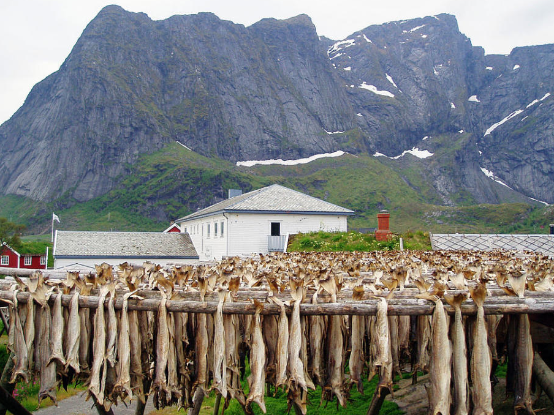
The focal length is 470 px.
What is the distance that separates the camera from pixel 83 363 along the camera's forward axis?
449 centimetres

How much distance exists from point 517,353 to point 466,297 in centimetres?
76

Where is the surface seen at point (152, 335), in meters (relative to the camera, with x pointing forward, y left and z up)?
(4.75, 1.27, -1.31)

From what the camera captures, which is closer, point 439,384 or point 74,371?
point 439,384

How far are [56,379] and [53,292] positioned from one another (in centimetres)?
82

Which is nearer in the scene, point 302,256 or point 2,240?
point 302,256

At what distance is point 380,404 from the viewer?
4.84 m

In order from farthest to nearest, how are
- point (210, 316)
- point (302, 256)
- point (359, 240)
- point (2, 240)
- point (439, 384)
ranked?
point (2, 240) → point (359, 240) → point (302, 256) → point (210, 316) → point (439, 384)

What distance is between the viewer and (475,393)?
147 inches

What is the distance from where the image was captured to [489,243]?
50.2 feet

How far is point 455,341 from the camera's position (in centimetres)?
376

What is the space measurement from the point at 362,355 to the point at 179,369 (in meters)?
1.76

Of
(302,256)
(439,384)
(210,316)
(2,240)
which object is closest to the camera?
(439,384)

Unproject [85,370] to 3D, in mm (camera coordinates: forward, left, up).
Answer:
(4503, 1842, -1567)

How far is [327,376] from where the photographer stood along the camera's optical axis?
4.29m

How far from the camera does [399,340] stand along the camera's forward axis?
456 centimetres

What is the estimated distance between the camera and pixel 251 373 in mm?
4041

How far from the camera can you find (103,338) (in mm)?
4205

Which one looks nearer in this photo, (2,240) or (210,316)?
(210,316)

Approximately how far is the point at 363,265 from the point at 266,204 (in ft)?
83.0

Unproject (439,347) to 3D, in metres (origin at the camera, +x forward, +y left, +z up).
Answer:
(3.73, -1.30, -1.12)

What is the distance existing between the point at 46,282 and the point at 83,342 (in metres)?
0.77

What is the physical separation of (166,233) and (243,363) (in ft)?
120
